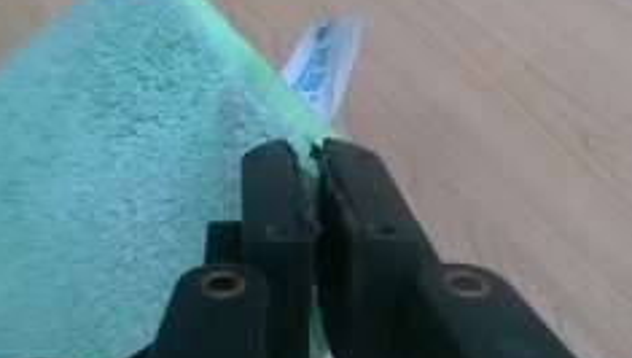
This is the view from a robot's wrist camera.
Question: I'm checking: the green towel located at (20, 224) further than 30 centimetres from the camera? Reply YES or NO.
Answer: NO

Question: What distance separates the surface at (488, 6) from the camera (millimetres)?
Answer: 210 millimetres

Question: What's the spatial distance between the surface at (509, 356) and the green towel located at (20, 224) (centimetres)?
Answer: 14.1 centimetres

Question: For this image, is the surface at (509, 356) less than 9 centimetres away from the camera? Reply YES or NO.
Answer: YES

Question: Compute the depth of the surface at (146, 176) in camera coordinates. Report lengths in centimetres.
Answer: 16.1 centimetres

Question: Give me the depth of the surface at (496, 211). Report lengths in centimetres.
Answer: 17.8 centimetres

